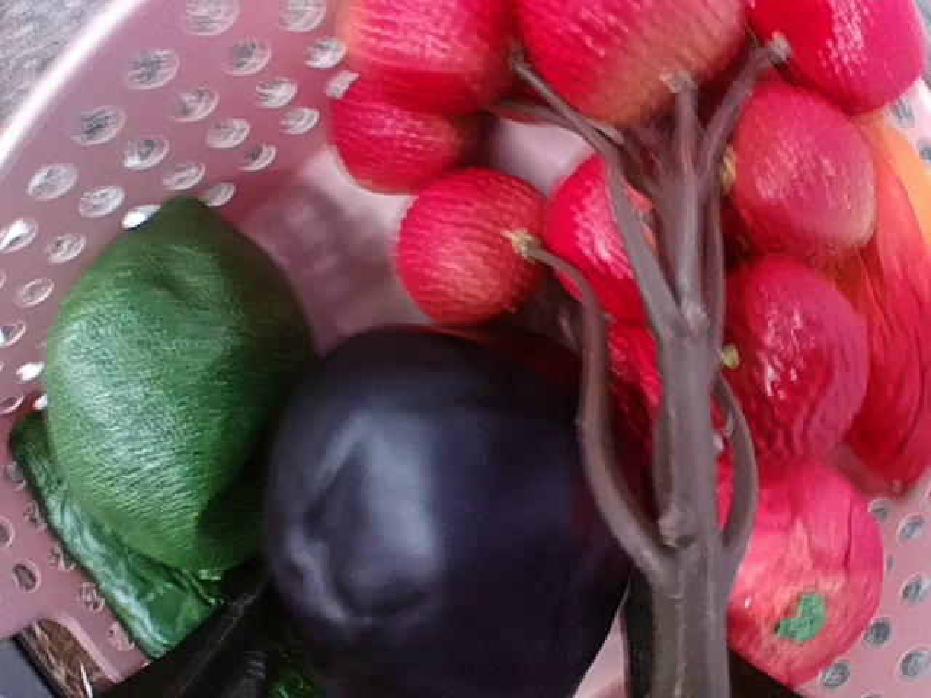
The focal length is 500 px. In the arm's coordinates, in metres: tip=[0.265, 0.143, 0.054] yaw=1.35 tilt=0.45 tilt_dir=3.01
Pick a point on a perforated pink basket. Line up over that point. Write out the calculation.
Perforated pink basket: at (131, 102)
Spot straight below the gripper: (453, 602)
Offset right in the image ≈ -0.059 m
Offset up in the image ≈ 0.098 m
Image right, in the arm's axes = (cos(yaw), sin(yaw)) = (cos(1.35), sin(1.35)) = (0.219, 0.976)
Image up, in the arm's axes = (-sin(yaw), cos(yaw)) = (-0.976, 0.219)
Move = offset right × image right + offset up × image up = -0.059 × (0.219, 0.976) + 0.098 × (-0.976, 0.219) = (-0.109, -0.036) m
Goal = tip + move = (0.265, 0.143) + (-0.109, -0.036) = (0.156, 0.107) m
Distance to move = √((-0.109)² + (-0.036)²) = 0.115 m
Already lined up (within 0.02 m)? 0.115 ≥ 0.02, so no
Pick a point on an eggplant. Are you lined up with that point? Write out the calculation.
Eggplant: at (437, 538)
Spot straight below the gripper: (453, 602)
Offset right in the image ≈ -0.001 m
Offset up in the image ≈ 0.024 m
Image right, in the arm's axes = (cos(yaw), sin(yaw)) = (cos(1.35), sin(1.35)) = (0.219, 0.976)
Image up, in the arm's axes = (-sin(yaw), cos(yaw)) = (-0.976, 0.219)
Move = offset right × image right + offset up × image up = -0.001 × (0.219, 0.976) + 0.024 × (-0.976, 0.219) = (-0.024, 0.004) m
Goal = tip + move = (0.265, 0.143) + (-0.024, 0.004) = (0.241, 0.147) m
Distance to move = √((-0.024)² + 0.004²) = 0.024 m
Lined up (within 0.02 m)? 0.024 ≥ 0.02, so no
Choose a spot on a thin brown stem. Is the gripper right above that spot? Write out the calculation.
Thin brown stem: at (677, 393)
Spot straight below the gripper: (453, 602)
Offset right in the image ≈ 0.027 m
Offset up in the image ≈ 0.047 m
Image right, in the arm's axes = (cos(yaw), sin(yaw)) = (cos(1.35), sin(1.35)) = (0.219, 0.976)
Image up, in the arm's axes = (-sin(yaw), cos(yaw)) = (-0.976, 0.219)
Move = offset right × image right + offset up × image up = 0.027 × (0.219, 0.976) + 0.047 × (-0.976, 0.219) = (-0.040, 0.037) m
Goal = tip + move = (0.265, 0.143) + (-0.040, 0.037) = (0.225, 0.180) m
Distance to move = √((-0.040)² + 0.037²) = 0.054 m
Lined up (within 0.02 m)? 0.054 ≥ 0.02, so no
